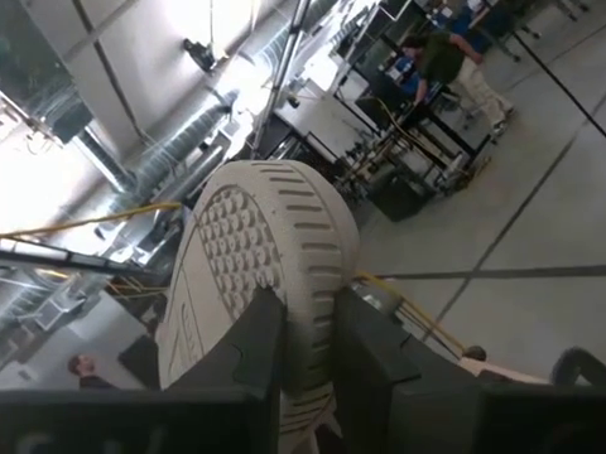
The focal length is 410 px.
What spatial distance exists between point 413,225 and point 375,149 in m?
1.215

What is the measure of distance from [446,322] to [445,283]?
0.514 m

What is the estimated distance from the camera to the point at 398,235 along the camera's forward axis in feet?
17.198

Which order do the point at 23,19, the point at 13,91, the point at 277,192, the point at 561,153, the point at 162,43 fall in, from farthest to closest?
the point at 162,43 > the point at 561,153 > the point at 13,91 > the point at 23,19 > the point at 277,192

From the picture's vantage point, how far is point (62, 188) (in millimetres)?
3774

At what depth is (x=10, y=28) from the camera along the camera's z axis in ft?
6.223

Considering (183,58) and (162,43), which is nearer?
(162,43)

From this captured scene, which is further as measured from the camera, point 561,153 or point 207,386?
point 561,153

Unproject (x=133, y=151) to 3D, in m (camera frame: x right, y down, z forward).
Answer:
(-2.016, -0.890, 4.683)

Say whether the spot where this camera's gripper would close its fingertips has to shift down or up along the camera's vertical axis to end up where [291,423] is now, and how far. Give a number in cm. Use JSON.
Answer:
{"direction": "down", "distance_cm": 2.9}

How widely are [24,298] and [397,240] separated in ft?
14.895

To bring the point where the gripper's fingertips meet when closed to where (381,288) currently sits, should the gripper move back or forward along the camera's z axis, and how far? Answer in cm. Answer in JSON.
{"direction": "forward", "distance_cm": 94.1}

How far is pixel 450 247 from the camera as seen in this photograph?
148.74 inches

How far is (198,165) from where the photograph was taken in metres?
5.588

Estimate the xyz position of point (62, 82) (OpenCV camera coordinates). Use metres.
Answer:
(-1.523, -0.916, 2.453)

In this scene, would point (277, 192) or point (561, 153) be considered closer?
point (277, 192)

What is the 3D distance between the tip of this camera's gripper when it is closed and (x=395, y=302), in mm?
922

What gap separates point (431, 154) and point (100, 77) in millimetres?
3796

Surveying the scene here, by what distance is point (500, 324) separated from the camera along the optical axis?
2421mm

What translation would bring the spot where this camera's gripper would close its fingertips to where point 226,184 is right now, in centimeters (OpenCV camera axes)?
(-2.5, -3.3, 1.7)

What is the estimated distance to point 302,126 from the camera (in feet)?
19.372

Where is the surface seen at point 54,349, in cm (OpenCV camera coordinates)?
(-309.8, 154.0, 480.5)

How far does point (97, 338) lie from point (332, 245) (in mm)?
5715

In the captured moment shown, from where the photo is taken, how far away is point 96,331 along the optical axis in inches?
196.32

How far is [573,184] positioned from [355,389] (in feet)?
11.038

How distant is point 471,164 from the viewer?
4.887 meters

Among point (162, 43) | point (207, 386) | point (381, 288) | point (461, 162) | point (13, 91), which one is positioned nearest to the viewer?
point (207, 386)
